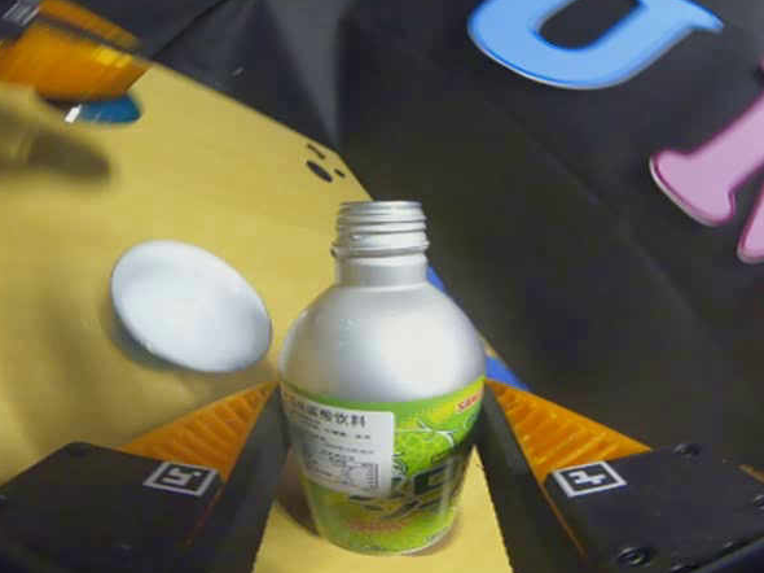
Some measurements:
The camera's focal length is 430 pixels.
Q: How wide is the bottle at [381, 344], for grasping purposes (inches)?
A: 2.4 in
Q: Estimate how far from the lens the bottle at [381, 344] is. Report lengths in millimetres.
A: 111 mm
